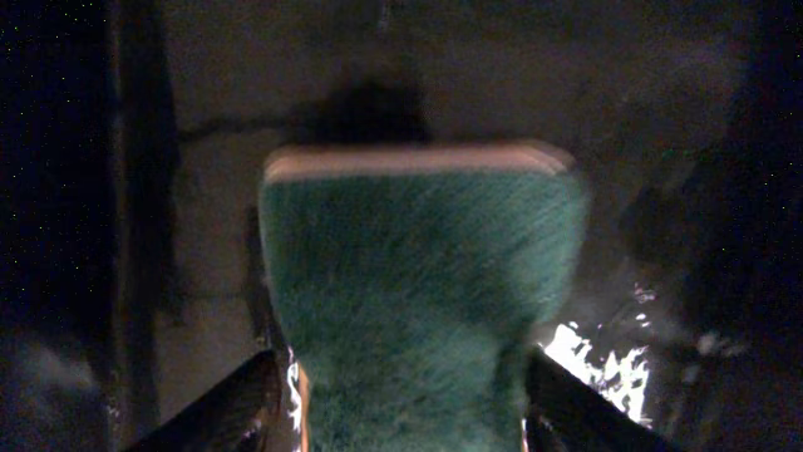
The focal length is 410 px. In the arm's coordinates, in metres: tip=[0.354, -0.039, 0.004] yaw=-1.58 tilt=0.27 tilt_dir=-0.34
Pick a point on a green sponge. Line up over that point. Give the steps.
Green sponge: at (427, 276)
Where the gripper would land: (399, 371)
Gap right in the picture ≈ 0.006 m
Gap up in the picture ≈ 0.024 m
Picture right, in the arm's axes = (cos(yaw), sin(yaw)) = (cos(-1.58), sin(-1.58)) = (-0.009, -1.000)
Picture up, in the arm's axes = (-sin(yaw), cos(yaw)) = (1.000, -0.009)
Move = gap right × picture right + gap up × picture up = 0.006 × (-0.009, -1.000) + 0.024 × (1.000, -0.009) = (0.024, -0.006) m
Target = tip + move = (0.354, -0.039) + (0.024, -0.006) = (0.378, -0.045) m
Length of the move = √(0.024² + (-0.006)²) = 0.025 m
Lined up before moving (within 0.02 m)? 0.025 ≥ 0.02, so no
